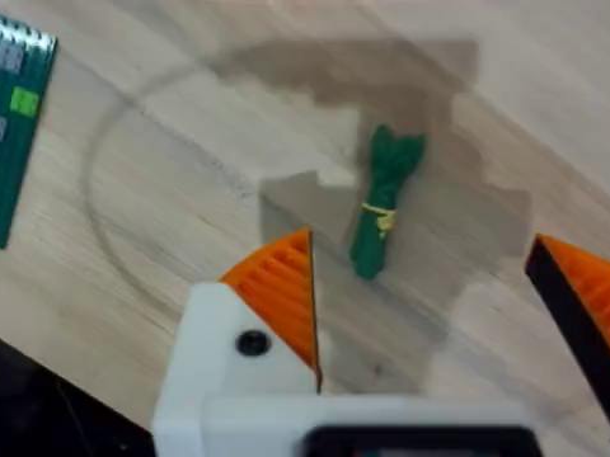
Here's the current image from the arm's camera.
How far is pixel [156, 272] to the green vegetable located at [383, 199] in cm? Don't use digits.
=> Eighteen centimetres
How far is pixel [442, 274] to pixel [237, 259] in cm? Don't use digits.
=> Fifteen centimetres
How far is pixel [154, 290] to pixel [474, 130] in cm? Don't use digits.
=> Twenty-six centimetres
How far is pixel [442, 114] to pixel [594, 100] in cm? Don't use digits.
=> Ten centimetres
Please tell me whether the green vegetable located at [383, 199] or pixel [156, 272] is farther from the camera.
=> Pixel [156, 272]
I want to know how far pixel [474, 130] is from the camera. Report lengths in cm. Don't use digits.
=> Thirty-one centimetres
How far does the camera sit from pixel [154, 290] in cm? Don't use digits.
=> Thirty-five centimetres
